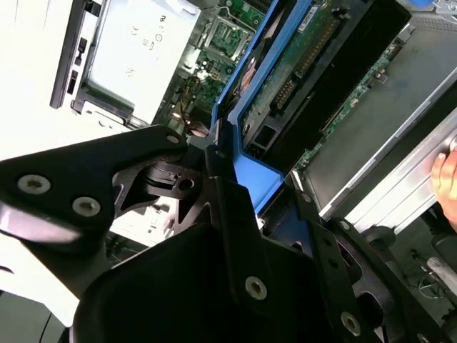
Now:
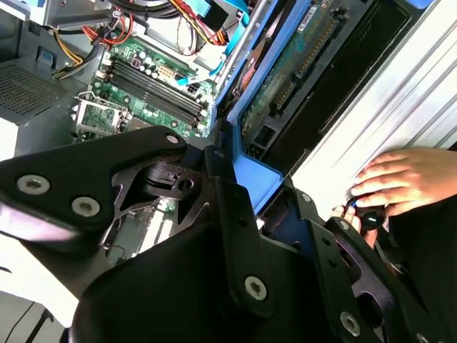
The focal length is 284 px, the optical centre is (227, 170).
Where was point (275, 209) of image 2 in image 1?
moved
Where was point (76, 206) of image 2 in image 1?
on the gripper
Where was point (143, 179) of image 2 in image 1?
on the gripper
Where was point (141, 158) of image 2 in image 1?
on the gripper
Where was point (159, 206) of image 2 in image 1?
hidden
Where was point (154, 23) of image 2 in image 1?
out of view
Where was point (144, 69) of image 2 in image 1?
out of view
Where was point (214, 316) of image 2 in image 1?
on the gripper
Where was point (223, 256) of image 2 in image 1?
on the gripper
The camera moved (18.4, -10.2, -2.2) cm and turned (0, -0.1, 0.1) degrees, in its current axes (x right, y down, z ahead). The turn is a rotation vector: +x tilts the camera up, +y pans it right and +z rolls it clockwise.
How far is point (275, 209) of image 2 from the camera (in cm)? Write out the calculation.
In image 1: it moved, so can't triangulate
Depth ≈ 13.3 cm
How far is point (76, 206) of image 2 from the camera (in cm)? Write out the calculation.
In image 1: it moves with the camera, so can't triangulate
Depth ≈ 6.6 cm
